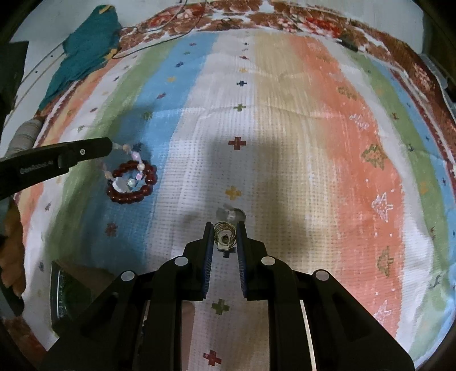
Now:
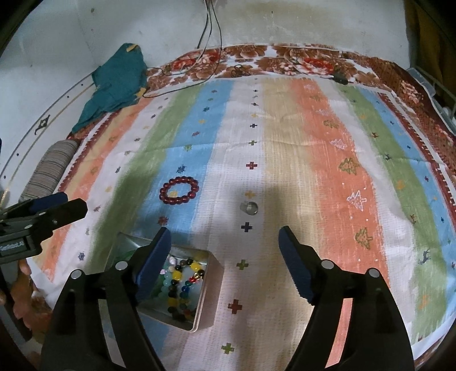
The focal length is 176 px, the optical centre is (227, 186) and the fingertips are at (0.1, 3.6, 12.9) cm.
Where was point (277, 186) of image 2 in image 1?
[276, 181]
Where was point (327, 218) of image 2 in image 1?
[346, 236]
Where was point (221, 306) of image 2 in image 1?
[194, 357]
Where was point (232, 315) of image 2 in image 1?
[209, 366]
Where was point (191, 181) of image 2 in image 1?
[147, 167]
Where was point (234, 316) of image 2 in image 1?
[211, 367]
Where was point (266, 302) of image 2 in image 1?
[252, 359]
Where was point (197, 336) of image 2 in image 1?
out of view
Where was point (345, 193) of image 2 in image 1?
[369, 194]
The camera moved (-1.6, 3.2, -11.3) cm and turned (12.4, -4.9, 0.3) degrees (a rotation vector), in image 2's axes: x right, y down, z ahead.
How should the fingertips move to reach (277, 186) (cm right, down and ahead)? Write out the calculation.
Same point in image 1: (276, 181)
Lens distortion: small
With the camera's turn undone = (276, 181) rotated by (-12.4, 4.9, -0.3) degrees = (294, 220)
Disparity in y = 220 - 186 = 34 px
Pixels from centre = 220 - 186 = 34 px
Depth = (focal length * move down - pixels from centre * move ahead) / disparity = (176 * 3.2 - 34 * (-11.3)) / 34 = (563.2 - (-384.2)) / 34 = 947.4 / 34 = 27.9 cm
Right of the camera: about 8.1 cm
Down from the camera: about 0.0 cm
From the fingertips = (right, down, depth) - fingertips = (8.1, 0.0, 27.9) - (0.1, 3.6, 12.9) = (8.0, -3.6, 15.0) cm
Would the fingertips close on that exact spot? no
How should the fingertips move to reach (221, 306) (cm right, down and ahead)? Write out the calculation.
Same point in image 1: (194, 357)
Lens distortion: too large to triangulate
Depth: about 18.6 cm
Right of the camera: about -0.8 cm
Down from the camera: about 15.3 cm
From the fingertips = (right, down, depth) - fingertips = (-0.8, 15.3, 18.6) - (0.1, 3.6, 12.9) = (-0.9, 11.7, 5.7) cm
Would the fingertips close on that exact spot? no
